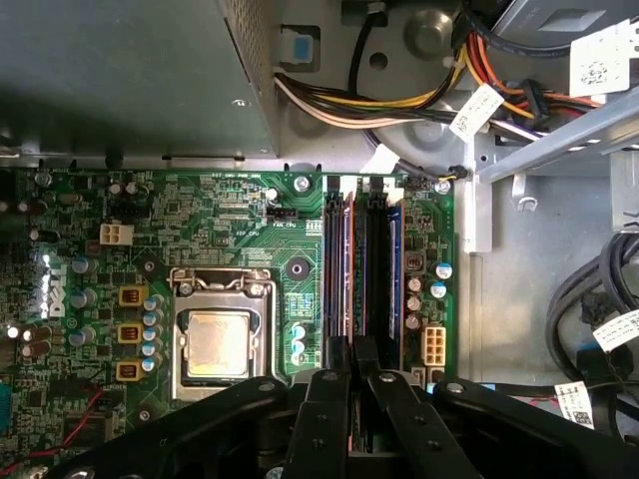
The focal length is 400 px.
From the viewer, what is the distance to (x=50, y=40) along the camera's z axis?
97 mm

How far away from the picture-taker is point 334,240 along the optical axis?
192 mm

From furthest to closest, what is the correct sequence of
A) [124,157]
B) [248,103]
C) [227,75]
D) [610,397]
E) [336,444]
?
[124,157]
[610,397]
[248,103]
[227,75]
[336,444]

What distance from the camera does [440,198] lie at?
203 millimetres

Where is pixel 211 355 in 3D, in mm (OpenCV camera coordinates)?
(-54, 55, 194)

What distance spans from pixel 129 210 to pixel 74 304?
5.3cm

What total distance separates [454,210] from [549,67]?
0.252 ft

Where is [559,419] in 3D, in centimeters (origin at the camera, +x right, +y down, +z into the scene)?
(5.7, 4.2, 9.3)

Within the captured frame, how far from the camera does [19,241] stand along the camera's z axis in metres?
0.199

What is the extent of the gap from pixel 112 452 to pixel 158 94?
0.106 meters

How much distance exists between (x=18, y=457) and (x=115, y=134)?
168mm

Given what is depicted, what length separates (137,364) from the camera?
0.630 ft

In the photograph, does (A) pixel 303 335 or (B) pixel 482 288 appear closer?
(A) pixel 303 335

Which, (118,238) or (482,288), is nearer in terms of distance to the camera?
(118,238)

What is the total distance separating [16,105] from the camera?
141mm

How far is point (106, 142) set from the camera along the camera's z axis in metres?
0.187

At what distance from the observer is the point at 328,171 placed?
0.693 feet

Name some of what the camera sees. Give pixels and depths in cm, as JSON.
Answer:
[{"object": "dark blue-green RAM stick", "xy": [346, 269], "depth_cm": 17.8}, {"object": "silver processor socket", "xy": [218, 341], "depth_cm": 19.4}]
